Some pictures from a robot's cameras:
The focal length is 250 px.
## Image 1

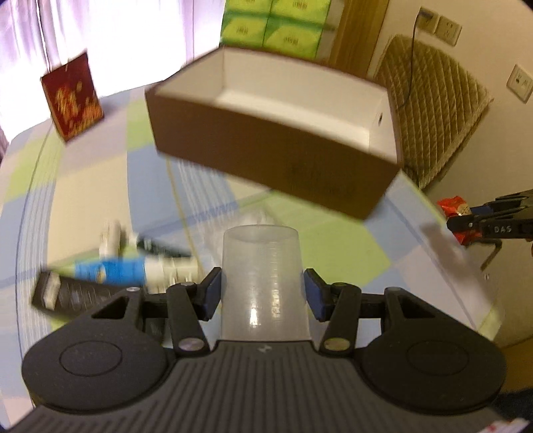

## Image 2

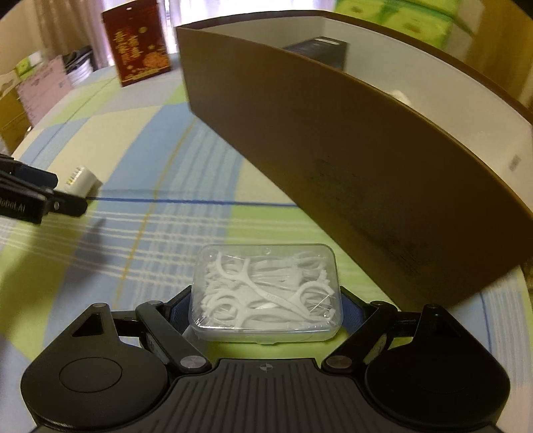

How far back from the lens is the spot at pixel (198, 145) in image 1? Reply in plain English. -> I'd estimate 317 mm.
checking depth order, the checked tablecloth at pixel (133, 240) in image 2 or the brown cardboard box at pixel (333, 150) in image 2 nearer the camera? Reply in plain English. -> It's the brown cardboard box.
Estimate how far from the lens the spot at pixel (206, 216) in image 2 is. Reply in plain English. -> 191 mm or so.
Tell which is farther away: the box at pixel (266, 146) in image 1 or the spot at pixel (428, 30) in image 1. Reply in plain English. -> That's the spot at pixel (428, 30) in image 1.
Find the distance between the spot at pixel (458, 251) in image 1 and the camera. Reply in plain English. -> Estimated at 310 mm.
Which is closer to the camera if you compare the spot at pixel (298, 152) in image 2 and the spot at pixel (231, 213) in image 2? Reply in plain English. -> The spot at pixel (298, 152) in image 2, I think.
